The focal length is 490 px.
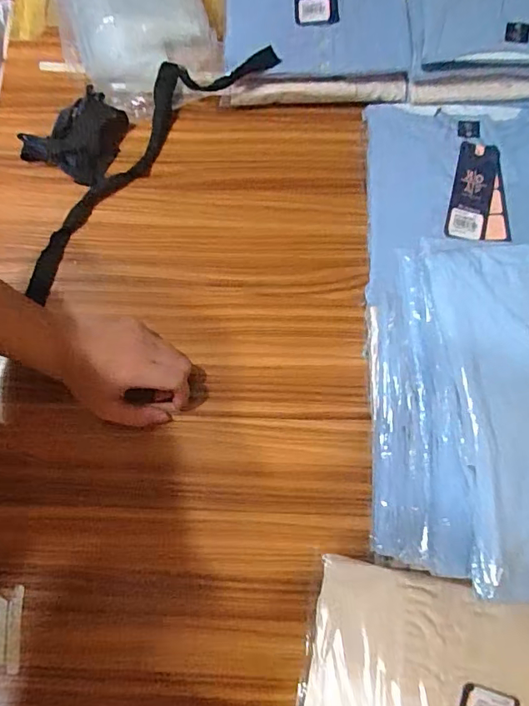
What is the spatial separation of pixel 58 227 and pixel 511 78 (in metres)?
0.53

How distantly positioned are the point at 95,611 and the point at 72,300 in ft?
1.05

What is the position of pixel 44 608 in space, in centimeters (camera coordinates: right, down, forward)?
(-21.3, 24.7, 44.6)

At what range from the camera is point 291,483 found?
0.50 metres

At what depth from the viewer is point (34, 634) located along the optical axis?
0.44 metres

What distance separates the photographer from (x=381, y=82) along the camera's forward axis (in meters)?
0.59

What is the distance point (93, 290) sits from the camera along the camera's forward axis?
53.6 centimetres

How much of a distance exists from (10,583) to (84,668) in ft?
0.35

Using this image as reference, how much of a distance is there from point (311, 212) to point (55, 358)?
32.6 centimetres

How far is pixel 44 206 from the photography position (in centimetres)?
55.7

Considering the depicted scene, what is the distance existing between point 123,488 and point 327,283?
1.013 ft

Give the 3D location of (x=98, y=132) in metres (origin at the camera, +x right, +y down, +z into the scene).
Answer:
(-0.193, -0.252, 0.571)

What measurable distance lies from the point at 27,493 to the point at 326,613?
0.31 meters

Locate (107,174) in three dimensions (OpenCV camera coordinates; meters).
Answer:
(-0.182, -0.202, 0.566)

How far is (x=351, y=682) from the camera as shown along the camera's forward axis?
42.1 cm

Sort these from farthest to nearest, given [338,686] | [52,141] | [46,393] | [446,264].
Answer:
[52,141]
[46,393]
[338,686]
[446,264]

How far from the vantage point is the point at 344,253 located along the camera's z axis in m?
0.57

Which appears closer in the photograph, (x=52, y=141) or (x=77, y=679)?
(x=77, y=679)

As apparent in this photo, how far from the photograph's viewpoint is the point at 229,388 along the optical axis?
0.52 metres

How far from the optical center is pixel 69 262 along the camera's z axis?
541 millimetres

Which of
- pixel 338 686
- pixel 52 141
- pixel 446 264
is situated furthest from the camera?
pixel 52 141

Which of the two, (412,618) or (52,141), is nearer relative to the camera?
(412,618)

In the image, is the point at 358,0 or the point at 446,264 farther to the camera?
the point at 358,0
